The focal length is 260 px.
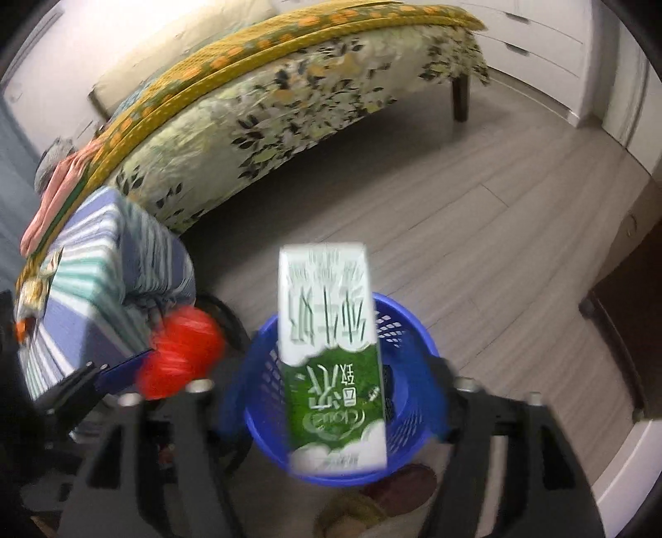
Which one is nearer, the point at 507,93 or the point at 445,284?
the point at 445,284

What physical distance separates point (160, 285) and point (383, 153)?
2.541 ft

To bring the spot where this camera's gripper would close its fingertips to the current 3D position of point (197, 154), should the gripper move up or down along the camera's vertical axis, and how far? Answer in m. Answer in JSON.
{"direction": "up", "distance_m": 0.300}

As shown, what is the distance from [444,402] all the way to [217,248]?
839 millimetres

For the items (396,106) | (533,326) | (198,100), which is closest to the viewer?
(198,100)

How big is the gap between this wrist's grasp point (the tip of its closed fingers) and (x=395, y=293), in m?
0.47

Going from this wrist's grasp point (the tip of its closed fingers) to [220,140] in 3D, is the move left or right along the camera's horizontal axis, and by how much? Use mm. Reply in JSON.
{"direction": "left", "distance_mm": 242}

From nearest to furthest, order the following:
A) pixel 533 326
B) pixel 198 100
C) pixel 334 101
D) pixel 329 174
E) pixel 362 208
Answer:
pixel 198 100
pixel 533 326
pixel 334 101
pixel 362 208
pixel 329 174

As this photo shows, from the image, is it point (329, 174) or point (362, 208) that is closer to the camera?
point (362, 208)

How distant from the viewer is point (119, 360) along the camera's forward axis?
0.20 m

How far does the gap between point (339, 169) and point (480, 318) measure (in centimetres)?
62.8

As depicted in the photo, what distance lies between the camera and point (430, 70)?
0.54 meters

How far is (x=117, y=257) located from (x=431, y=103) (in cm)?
122.3

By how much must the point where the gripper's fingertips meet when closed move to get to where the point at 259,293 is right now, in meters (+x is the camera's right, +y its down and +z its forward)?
(-0.192, 0.016, 0.543)

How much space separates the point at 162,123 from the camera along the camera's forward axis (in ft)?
1.33

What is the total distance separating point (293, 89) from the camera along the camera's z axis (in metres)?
0.46

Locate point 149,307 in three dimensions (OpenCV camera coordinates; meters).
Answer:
(-0.327, 0.060, 0.373)

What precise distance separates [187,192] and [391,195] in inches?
21.78

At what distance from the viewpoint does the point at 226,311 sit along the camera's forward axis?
2.065 feet

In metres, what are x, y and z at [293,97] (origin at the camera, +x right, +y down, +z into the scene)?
(-0.082, -0.403, 0.473)

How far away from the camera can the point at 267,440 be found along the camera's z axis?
267 millimetres

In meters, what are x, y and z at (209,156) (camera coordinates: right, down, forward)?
(-0.270, -0.264, 0.482)

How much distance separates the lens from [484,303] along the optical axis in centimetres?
50.7

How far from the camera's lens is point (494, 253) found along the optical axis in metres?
0.55

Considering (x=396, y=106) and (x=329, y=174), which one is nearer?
(x=329, y=174)

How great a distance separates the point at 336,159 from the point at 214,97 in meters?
0.50

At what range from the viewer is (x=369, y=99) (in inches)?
21.72
